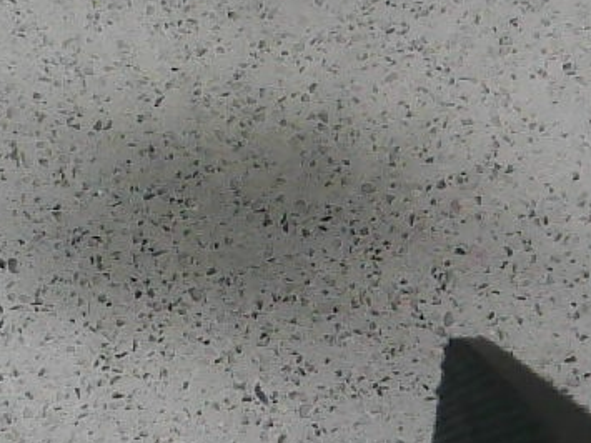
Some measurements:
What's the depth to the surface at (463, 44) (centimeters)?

26.5

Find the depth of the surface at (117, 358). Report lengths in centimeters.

23.4

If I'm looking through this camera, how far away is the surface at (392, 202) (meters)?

0.251

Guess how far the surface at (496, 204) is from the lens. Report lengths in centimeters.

25.3

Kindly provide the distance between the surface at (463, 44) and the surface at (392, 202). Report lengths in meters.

0.057

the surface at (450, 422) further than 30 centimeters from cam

No.

